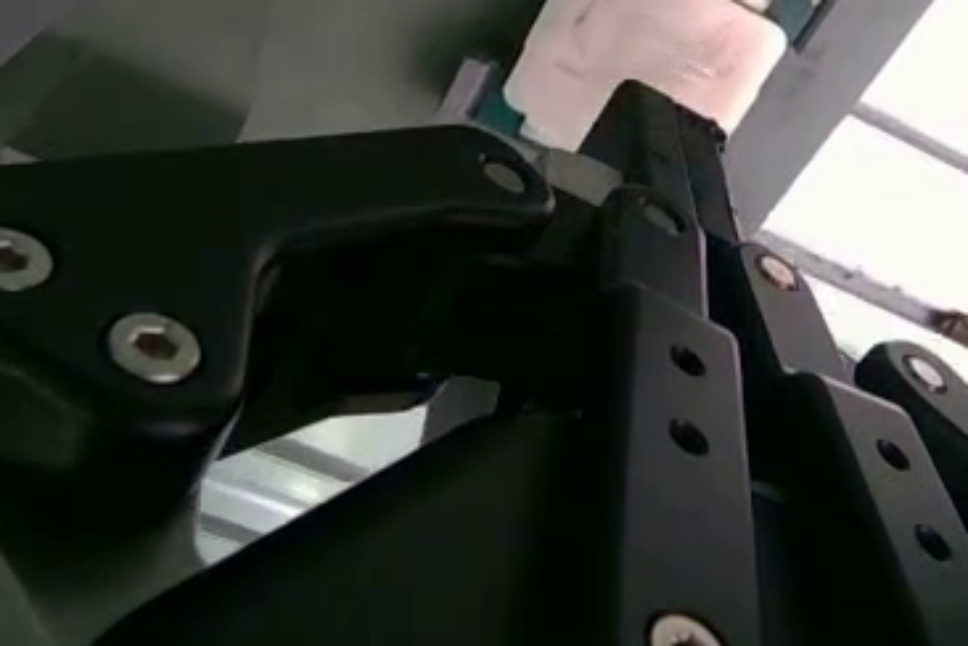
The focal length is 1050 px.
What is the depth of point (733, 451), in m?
0.087
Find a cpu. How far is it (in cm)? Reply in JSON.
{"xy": [625, 27], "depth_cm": 19.1}
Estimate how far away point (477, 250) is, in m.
0.111
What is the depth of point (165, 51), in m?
0.211
